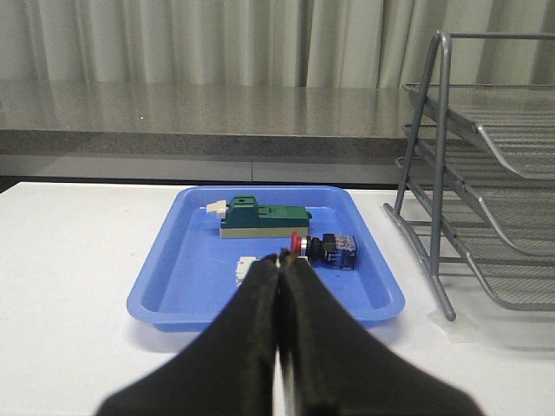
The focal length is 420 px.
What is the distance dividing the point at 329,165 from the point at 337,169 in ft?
0.056

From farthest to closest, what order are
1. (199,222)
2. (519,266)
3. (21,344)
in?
(199,222), (519,266), (21,344)

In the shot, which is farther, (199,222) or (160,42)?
(160,42)

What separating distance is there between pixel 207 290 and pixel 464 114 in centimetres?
31.8

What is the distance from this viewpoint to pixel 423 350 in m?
0.388

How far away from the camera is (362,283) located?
47.4 centimetres

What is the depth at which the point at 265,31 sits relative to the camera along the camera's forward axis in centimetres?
124.4

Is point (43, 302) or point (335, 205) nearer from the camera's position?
point (43, 302)

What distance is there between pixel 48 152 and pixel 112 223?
0.231 metres

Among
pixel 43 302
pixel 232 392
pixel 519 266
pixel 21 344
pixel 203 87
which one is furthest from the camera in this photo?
pixel 203 87

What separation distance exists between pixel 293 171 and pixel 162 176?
23.3cm

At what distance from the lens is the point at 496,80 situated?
1293mm

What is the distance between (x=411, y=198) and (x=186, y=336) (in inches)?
17.20

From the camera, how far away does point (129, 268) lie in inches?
19.83

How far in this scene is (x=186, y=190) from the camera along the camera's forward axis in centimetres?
64.7

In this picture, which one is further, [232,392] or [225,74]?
[225,74]

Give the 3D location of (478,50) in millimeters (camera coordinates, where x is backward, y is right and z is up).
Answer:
(-1214, 566, 391)

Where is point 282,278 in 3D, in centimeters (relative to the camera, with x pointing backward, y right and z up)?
(-11.1, 0.1, -2.3)

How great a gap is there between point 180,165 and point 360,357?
70.7 cm

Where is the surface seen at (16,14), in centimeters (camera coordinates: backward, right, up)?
(-119.6, -73.1, 48.8)

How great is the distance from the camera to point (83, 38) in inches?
49.49

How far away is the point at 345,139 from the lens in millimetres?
722

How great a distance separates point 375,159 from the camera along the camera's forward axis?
73.6 cm
